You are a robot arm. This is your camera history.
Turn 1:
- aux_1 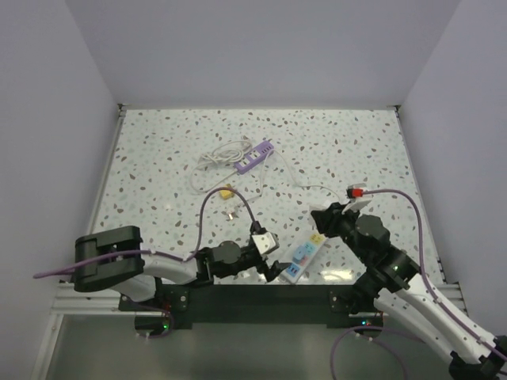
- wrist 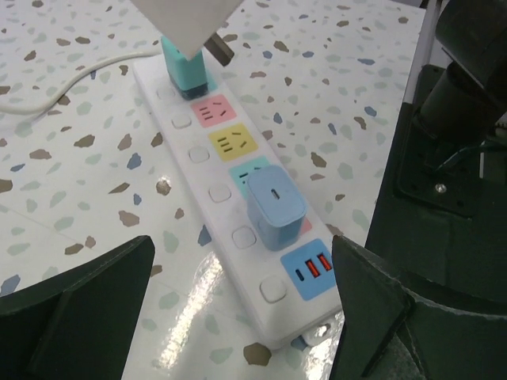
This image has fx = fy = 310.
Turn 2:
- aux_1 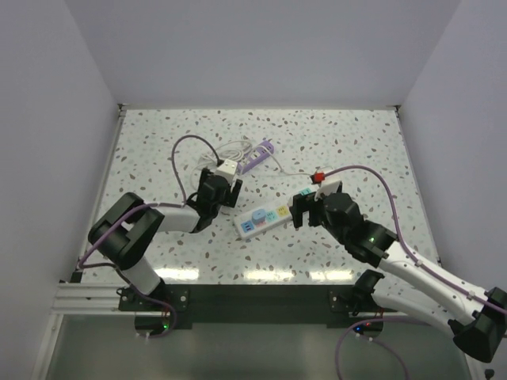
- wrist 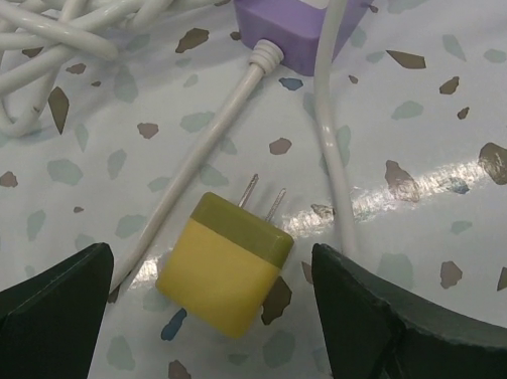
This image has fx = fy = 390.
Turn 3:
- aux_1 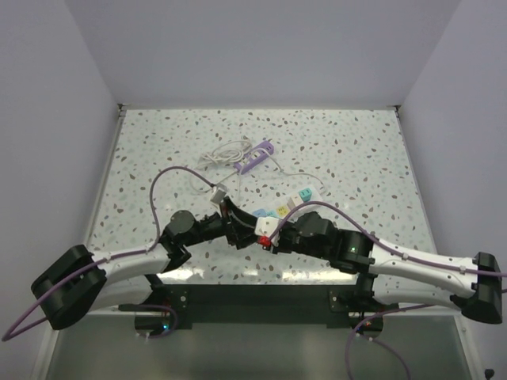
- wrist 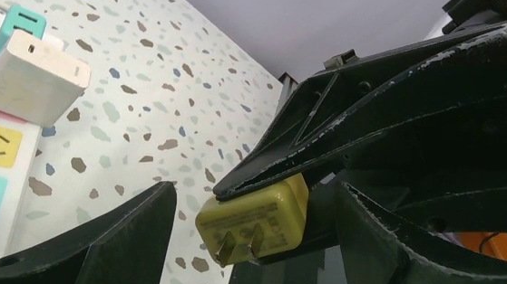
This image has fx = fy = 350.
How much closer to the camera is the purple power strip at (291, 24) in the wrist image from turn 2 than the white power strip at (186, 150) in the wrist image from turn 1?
9.9 centimeters
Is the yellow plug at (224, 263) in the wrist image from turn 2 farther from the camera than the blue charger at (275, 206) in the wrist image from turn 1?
nope
